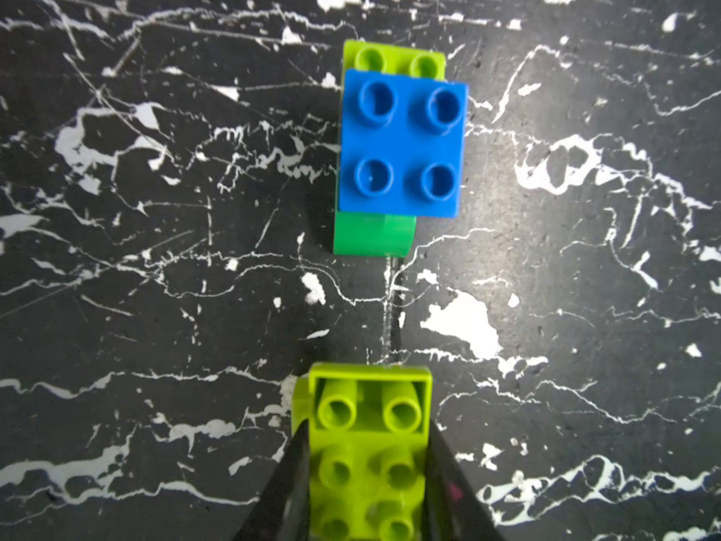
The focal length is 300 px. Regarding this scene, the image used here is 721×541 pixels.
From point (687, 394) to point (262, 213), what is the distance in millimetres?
242

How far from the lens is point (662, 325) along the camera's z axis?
0.156 m

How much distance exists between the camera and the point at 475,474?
0.515ft

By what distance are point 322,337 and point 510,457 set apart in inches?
4.57

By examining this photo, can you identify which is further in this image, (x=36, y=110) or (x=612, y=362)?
(x=612, y=362)

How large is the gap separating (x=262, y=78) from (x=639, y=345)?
219 mm

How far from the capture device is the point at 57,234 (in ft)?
0.406

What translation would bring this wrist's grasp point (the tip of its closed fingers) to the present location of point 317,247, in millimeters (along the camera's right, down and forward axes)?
(-22, -58, 38)

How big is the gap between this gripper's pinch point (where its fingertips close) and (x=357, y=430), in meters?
0.021

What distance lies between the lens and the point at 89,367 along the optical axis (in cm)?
13.2

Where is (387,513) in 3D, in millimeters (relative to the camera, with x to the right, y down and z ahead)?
(7, 57, 77)

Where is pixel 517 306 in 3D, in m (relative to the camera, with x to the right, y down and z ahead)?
(0.077, 0.016, 0.147)

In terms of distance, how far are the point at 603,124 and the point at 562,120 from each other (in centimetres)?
2.1

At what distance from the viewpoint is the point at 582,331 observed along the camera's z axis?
152 mm

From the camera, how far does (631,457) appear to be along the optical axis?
0.165 m

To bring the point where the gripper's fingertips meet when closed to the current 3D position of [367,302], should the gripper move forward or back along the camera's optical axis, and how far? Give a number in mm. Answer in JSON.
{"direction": "forward", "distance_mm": 43}

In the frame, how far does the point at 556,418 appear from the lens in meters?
0.157

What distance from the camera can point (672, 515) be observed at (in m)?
0.174

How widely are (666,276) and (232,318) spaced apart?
216mm

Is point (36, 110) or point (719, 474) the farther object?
point (719, 474)

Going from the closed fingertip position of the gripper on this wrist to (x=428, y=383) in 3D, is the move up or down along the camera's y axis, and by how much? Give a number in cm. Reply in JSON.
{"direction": "up", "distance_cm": 2.1}

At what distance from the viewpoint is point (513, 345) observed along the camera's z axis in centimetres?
14.9

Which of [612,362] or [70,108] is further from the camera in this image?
[612,362]

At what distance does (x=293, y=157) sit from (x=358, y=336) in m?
0.080

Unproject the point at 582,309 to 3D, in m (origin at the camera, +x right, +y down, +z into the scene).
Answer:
(0.112, 0.018, 0.150)
